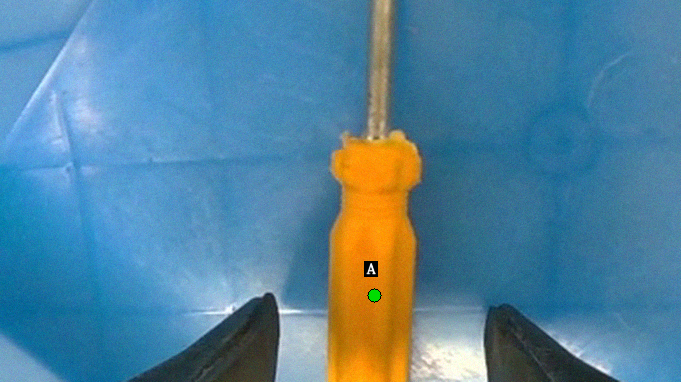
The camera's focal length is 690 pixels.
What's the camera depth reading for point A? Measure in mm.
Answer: 131 millimetres.
